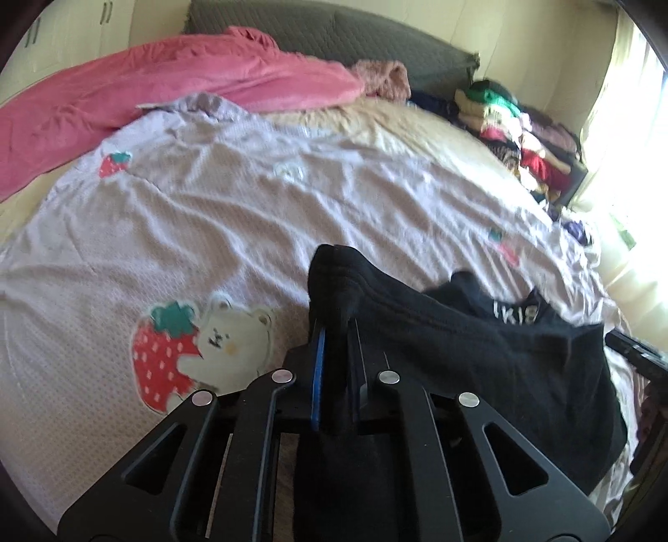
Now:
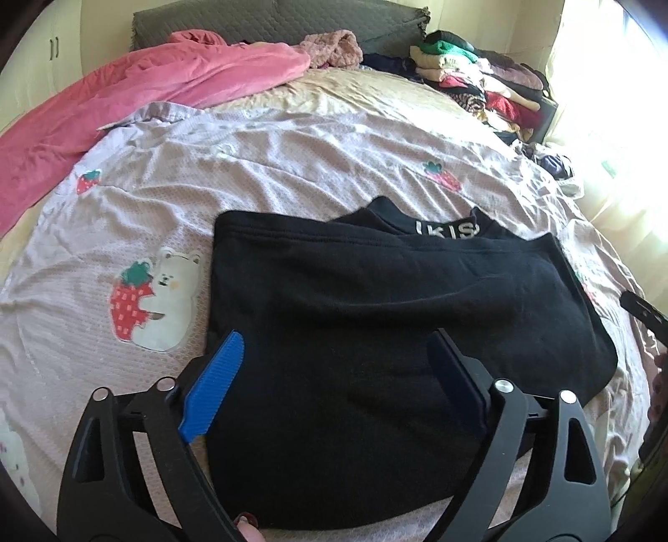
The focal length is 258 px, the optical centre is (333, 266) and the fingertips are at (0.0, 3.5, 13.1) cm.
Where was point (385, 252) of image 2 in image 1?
[492, 351]
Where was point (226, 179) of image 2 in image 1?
[296, 212]
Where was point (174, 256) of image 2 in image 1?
[232, 308]
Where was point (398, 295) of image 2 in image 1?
[499, 405]
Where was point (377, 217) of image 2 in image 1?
[467, 297]
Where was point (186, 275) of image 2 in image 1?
[249, 338]
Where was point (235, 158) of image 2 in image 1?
[304, 185]
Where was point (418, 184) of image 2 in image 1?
[486, 254]
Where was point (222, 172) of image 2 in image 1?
[290, 201]
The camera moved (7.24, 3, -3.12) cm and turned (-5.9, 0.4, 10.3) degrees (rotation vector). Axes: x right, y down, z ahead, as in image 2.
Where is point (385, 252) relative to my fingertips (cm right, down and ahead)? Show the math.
Same point in image 1: (492, 351)
Lens distortion: too large to triangulate
Depth by eye ≈ 19.9 cm
Right of the camera = (x - centre x) × depth / focal length = (385 - 333) × 19.9 / 258 = 4.0 cm
Down from the camera = (y - centre y) × depth / focal length = (252 - 266) × 19.9 / 258 = -1.1 cm
From the fingertips = (right, down, depth) - fingertips = (4.0, -1.1, 19.9) - (0.0, 3.5, 13.1) = (4.0, -4.6, 6.8) cm
Would the fingertips close on that exact spot? no
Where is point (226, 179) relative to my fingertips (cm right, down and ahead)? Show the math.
Same point in image 1: (296, 212)
Lens distortion: too large to triangulate
Depth by eye ≈ 25.6 cm
Right of the camera ≈ -11.8 cm
Down from the camera ≈ -9.6 cm
From the fingertips = (right, down, depth) - fingertips = (-11.8, -9.6, 25.6) - (0.0, 3.5, 13.1) = (-11.8, -13.1, 12.5) cm
Would the fingertips close on that exact spot? no
